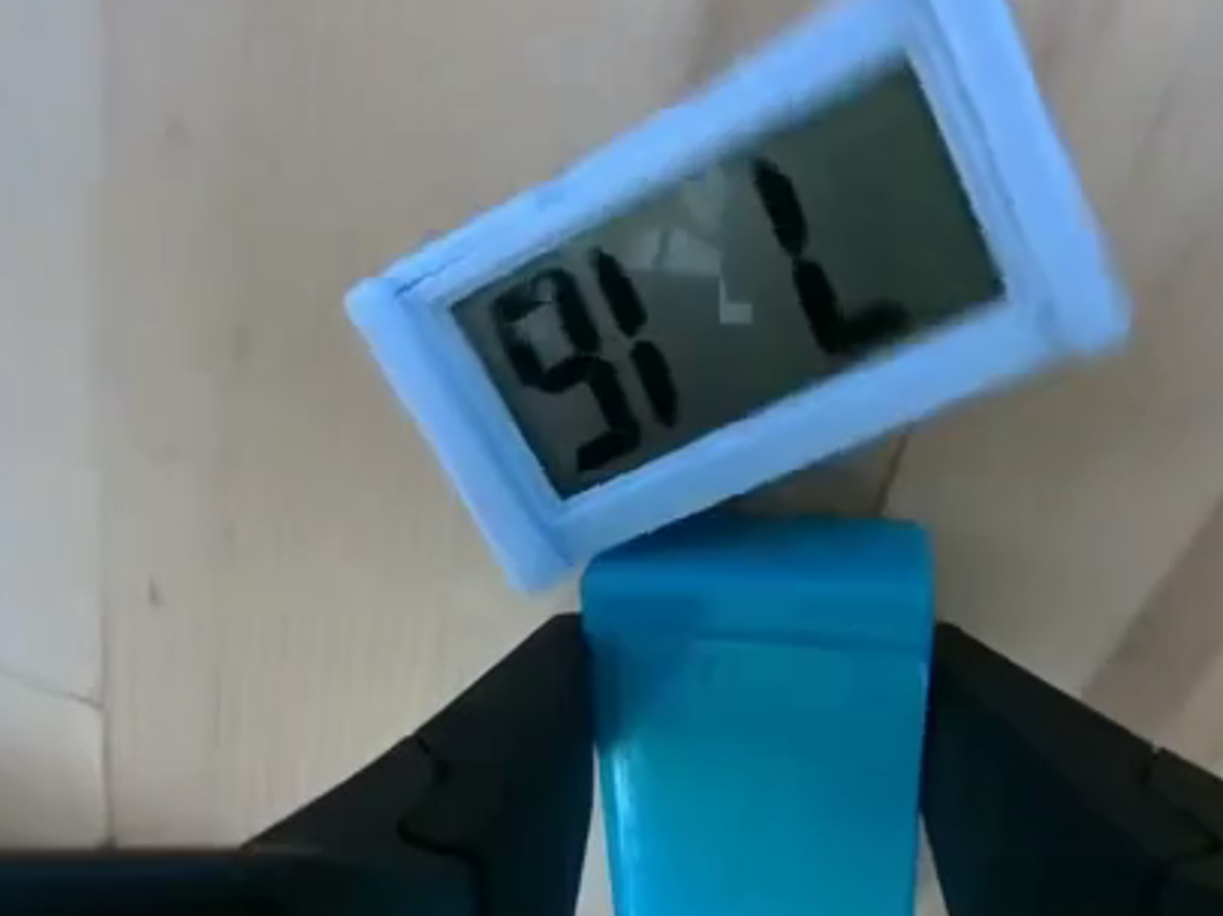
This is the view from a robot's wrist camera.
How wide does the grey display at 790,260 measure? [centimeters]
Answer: 2.0 cm
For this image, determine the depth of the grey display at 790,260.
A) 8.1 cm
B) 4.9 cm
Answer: A
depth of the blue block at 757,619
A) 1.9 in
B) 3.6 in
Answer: B
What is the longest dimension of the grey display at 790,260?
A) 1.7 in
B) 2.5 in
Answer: A
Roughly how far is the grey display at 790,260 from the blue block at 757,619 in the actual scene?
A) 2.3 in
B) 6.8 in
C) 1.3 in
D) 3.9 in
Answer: C
